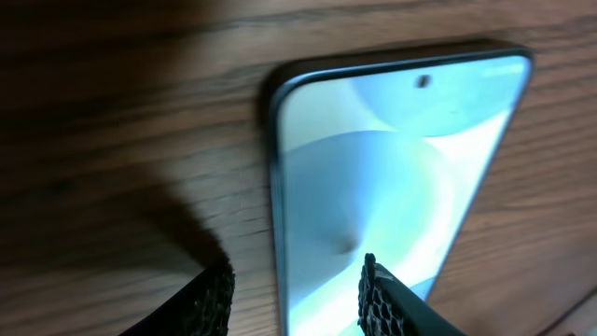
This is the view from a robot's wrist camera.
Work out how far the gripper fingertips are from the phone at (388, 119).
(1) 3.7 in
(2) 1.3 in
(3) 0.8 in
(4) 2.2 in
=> (4)
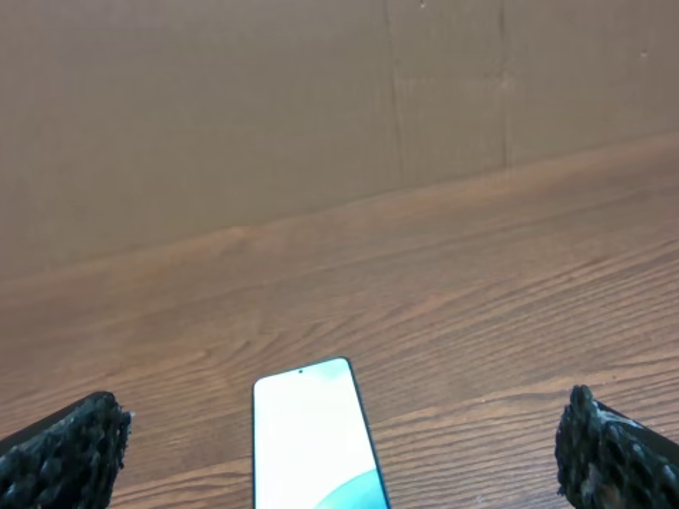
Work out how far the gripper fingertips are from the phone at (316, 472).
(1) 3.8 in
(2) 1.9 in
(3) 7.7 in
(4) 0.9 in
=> (3)
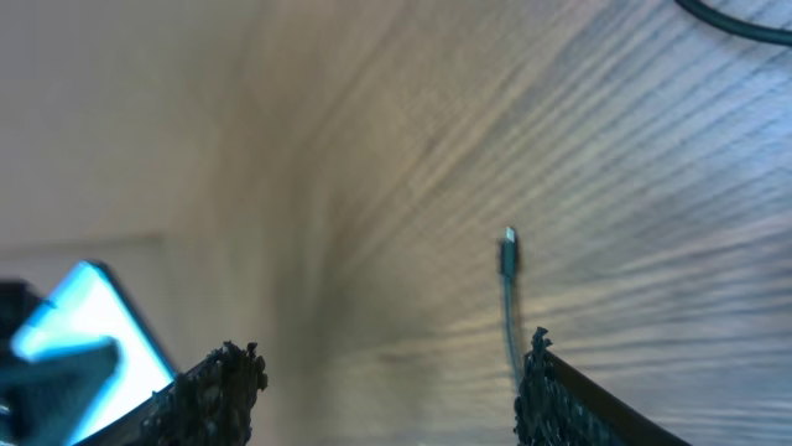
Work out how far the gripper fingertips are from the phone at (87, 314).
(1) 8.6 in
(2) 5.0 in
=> (1)
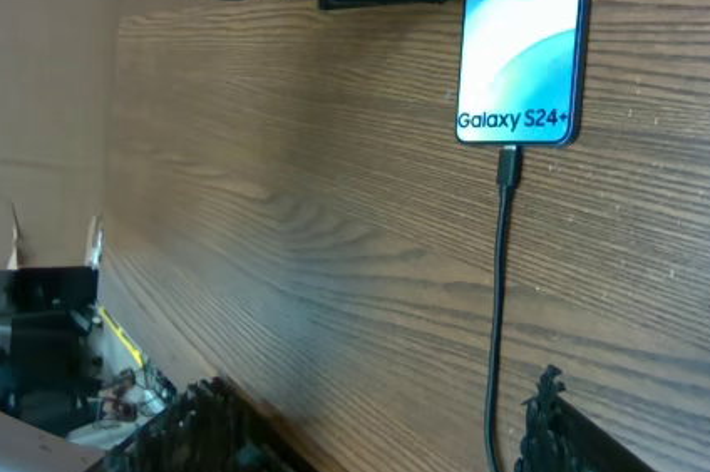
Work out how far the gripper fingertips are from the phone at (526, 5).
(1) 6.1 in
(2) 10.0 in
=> (2)
